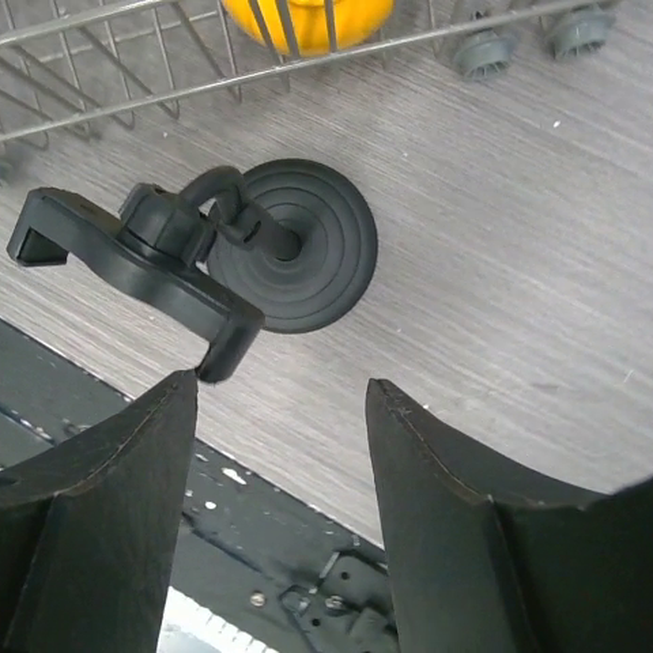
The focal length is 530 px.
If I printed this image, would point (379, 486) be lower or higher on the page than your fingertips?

Point (379, 486) is lower in the image.

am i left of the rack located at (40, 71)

no

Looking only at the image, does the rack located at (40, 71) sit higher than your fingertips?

Yes.

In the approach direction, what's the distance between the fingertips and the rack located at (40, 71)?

That'd be 28.6 cm.

